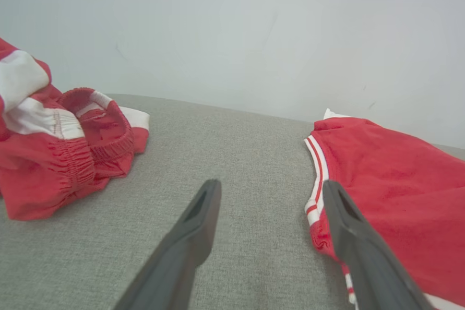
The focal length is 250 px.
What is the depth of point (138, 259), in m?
0.179
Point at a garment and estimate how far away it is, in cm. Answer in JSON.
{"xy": [33, 144], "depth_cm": 15.9}
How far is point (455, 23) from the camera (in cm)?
49.0
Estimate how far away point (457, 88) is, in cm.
56.4
